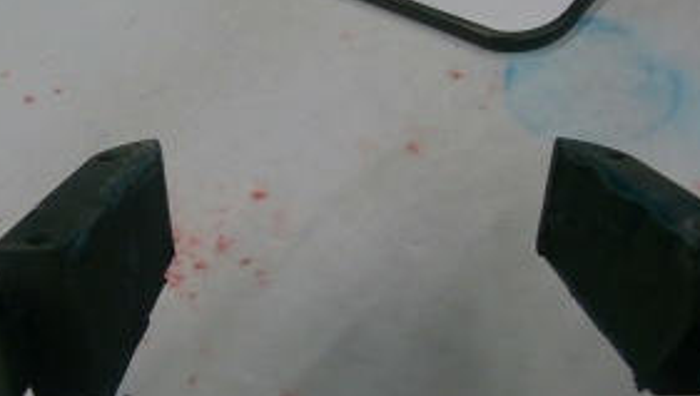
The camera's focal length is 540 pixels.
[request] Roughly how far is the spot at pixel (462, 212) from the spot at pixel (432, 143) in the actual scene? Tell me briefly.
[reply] About 2.4 cm.
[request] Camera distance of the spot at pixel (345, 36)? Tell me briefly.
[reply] Somewhere near 18.4 cm.
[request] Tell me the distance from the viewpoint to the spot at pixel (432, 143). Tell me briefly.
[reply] Close to 15.4 cm.
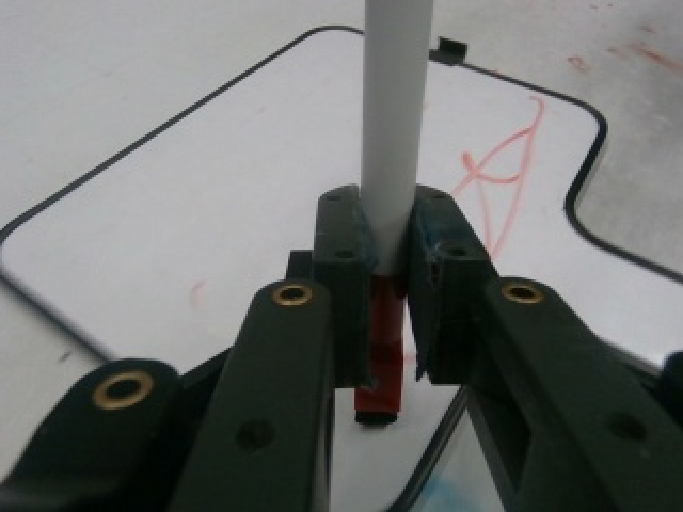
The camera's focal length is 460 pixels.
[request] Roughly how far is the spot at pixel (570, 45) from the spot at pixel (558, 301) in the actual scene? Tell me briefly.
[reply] About 23.7 cm.
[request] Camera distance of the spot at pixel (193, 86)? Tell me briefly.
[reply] Somewhere near 22.8 cm.
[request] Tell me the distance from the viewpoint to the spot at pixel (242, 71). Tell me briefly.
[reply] Close to 23.6 cm.
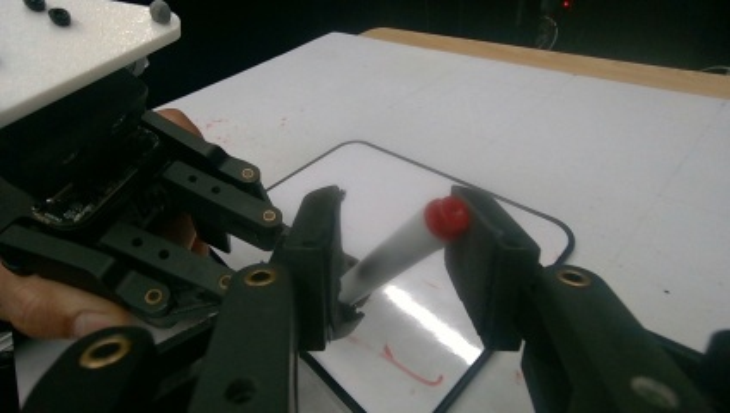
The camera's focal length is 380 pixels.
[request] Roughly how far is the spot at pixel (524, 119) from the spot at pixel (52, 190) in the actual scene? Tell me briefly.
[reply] About 32.8 cm.
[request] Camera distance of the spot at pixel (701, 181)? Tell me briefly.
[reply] Somewhere near 24.1 cm.
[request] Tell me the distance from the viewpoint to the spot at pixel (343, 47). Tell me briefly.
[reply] Close to 55.5 cm.
